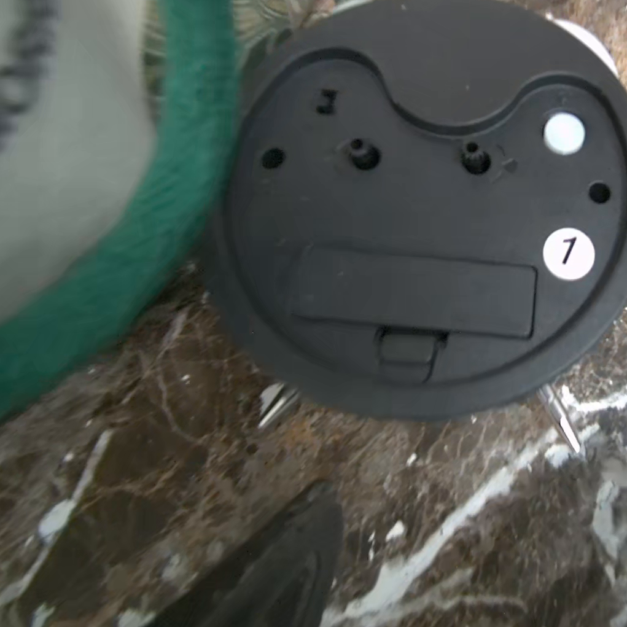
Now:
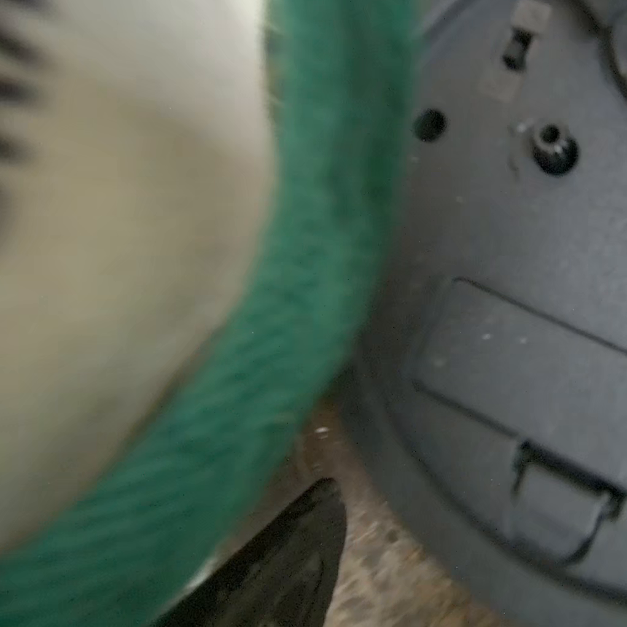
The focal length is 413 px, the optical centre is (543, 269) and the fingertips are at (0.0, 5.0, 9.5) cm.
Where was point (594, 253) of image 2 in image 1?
[400, 208]
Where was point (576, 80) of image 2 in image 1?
[370, 111]
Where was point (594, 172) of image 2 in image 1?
[391, 162]
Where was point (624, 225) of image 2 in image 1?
[415, 188]
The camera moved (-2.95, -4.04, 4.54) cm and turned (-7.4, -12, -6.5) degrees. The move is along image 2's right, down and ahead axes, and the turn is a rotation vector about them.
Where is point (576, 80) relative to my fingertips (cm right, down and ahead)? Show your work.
Same point in image 1: (370, 111)
Lens distortion: small
Without the rotation = (370, 111) rotated by (7.4, 12, 6.5) degrees = (479, 44)
Disparity in x = 479 - 576 = -97 px
Pixels from centre = 479 - 543 = -64 px
Depth = (focal length * move right - pixels from centre * move ahead) / disparity = (413 * (-2.95) - (-64) * 4.54) / (-97) = (-1218.35 - (-290.56)) / (-97) = -927.79 / (-97) = 9.6 cm
Right of the camera: about 0.8 cm
Down from the camera: about -4.1 cm
From the fingertips = (right, down, depth) - fingertips = (0.8, -4.1, 9.6) - (0.0, 5.0, 9.5) = (0.8, -9.1, 0.1) cm
Would the fingertips close on that exact spot? no
